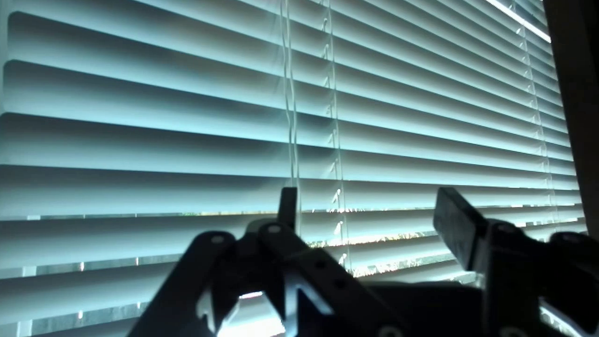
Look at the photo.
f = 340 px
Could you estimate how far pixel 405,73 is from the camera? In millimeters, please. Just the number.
323
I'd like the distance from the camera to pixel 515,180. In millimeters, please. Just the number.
429
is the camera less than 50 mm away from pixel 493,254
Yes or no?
no
